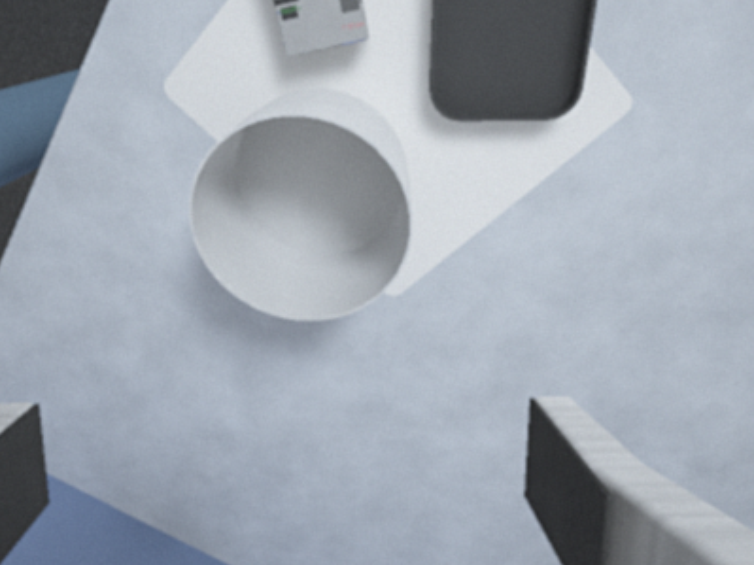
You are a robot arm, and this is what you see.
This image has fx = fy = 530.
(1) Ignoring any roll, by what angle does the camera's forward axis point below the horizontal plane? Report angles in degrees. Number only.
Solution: 60
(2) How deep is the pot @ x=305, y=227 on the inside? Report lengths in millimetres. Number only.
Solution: 101
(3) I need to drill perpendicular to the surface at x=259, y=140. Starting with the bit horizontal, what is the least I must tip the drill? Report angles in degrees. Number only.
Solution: 90
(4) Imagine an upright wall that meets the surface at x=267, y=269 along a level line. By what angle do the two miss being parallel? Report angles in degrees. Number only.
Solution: 1
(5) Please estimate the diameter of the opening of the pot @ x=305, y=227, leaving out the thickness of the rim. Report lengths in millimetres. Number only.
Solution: 153
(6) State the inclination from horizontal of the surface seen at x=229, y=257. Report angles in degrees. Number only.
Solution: 89
